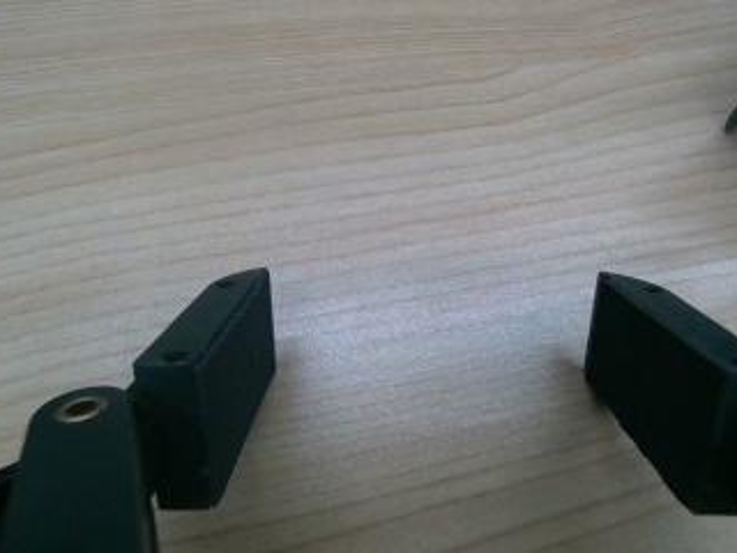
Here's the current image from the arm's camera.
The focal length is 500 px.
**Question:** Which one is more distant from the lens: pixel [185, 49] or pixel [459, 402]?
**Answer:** pixel [185, 49]

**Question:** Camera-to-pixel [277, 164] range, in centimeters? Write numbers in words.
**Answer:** fourteen centimetres

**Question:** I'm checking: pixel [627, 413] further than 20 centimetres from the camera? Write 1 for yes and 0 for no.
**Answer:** 0

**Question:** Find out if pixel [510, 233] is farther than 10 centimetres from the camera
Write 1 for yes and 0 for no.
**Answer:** 1

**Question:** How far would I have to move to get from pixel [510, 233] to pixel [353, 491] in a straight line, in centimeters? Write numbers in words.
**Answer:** seven centimetres

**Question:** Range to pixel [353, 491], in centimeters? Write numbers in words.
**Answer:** ten centimetres

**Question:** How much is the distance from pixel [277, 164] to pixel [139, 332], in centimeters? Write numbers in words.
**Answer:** six centimetres

